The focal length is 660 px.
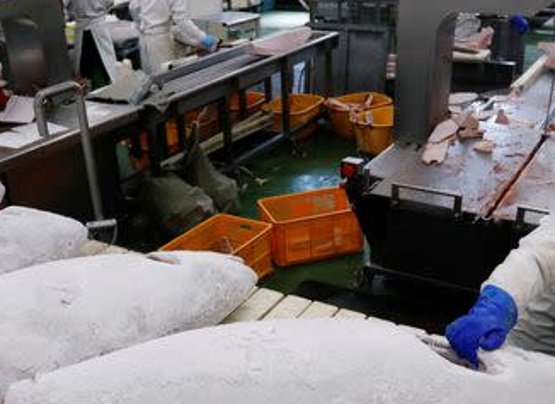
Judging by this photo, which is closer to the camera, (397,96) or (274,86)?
(397,96)

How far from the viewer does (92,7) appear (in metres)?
7.77

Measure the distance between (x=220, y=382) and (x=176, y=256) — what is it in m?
0.75

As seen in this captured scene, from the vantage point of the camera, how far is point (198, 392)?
4.56 ft

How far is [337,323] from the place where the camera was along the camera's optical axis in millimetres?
1652

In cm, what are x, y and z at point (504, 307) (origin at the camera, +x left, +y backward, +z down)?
(-65, -190, 31)

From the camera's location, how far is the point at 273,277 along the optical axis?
4.30 m

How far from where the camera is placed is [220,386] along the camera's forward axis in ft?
4.60

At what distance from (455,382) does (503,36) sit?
7052 millimetres

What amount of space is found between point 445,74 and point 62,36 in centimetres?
235

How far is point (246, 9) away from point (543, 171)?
32.3 ft

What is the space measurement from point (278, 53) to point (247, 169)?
1.01m

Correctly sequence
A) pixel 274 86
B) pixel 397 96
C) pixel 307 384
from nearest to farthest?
pixel 307 384 → pixel 397 96 → pixel 274 86

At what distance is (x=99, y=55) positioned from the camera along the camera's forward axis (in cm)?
797

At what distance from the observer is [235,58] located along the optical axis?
5800mm

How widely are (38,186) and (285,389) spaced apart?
9.29 feet

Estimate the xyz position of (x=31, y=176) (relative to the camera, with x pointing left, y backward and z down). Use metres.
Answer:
(1.40, -3.72, -0.13)

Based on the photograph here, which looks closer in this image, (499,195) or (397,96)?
(499,195)

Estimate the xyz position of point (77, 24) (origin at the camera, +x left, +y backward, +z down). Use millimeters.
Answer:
(2217, -7485, -1898)

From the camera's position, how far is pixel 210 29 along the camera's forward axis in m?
8.56

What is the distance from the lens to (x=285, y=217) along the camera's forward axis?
15.2 feet

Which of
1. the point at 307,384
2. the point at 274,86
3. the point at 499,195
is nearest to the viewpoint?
the point at 307,384
